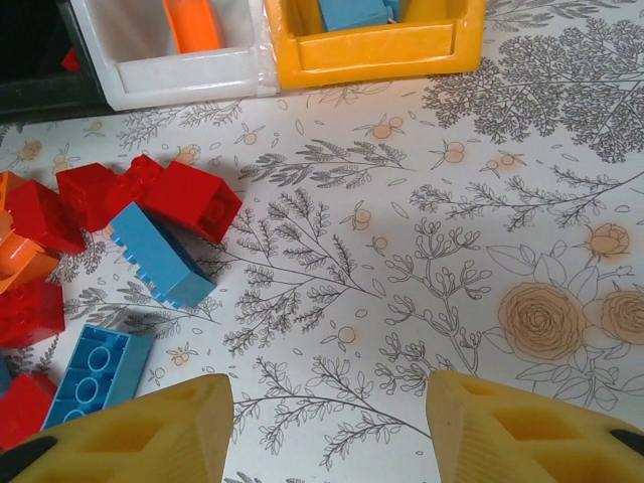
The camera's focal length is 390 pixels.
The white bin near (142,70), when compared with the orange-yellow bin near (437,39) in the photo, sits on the left.
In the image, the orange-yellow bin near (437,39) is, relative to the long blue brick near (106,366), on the right.
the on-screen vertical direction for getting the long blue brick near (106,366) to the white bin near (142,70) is up
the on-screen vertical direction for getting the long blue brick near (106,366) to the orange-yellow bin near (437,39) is up
